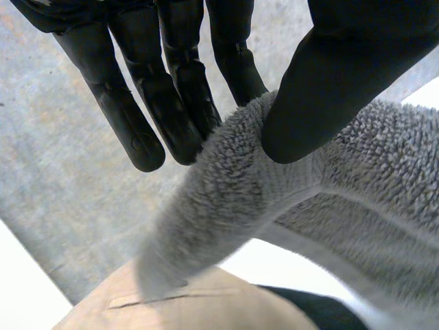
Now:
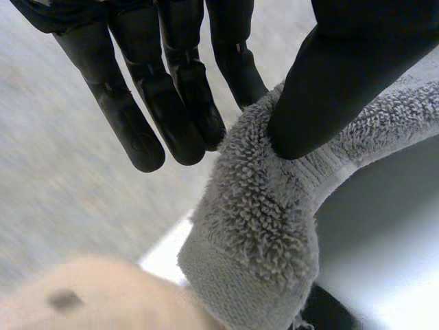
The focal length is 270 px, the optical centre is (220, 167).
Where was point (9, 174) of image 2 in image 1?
[86, 151]
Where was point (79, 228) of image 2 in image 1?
[130, 205]
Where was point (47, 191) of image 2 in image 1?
[111, 170]
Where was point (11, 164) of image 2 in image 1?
[89, 144]
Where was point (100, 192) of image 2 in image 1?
[151, 178]
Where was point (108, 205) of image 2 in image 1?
[155, 190]
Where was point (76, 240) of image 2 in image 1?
[126, 214]
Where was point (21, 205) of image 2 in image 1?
[90, 178]
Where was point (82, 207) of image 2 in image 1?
[136, 188]
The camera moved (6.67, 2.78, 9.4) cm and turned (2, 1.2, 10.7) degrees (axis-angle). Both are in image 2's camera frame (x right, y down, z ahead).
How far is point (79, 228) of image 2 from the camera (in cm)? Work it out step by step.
Match in image 1: (130, 205)
Lens distortion: small
Without the rotation = (130, 205) rotated by (-2, -1.2, -10.7) degrees = (133, 232)
Disparity in x = 133 − 79 = 54 px
Pixels from centre = 133 − 220 = -87 px
Depth = (focal length × move right − pixels from centre × move ahead) ÷ disparity = (270 × 6.67 − (-87) × 9.4) ÷ 54 = (1800.9 − (-817.8)) ÷ 54 = 2618.7 ÷ 54 = 48.5 cm
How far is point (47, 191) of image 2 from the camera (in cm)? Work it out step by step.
Match in image 1: (111, 170)
Lens distortion: small
Without the rotation = (111, 170) rotated by (-2, -1.2, -10.7) degrees = (108, 200)
Disparity in x = 108 − 47 = 61 px
Pixels from centre = 108 − 220 = -112 px
Depth = (focal length × move right − pixels from centre × move ahead) ÷ disparity = (270 × 6.67 − (-112) × 9.4) ÷ 61 = (1800.9 − (-1052.8)) ÷ 61 = 2853.7 ÷ 61 = 46.8 cm
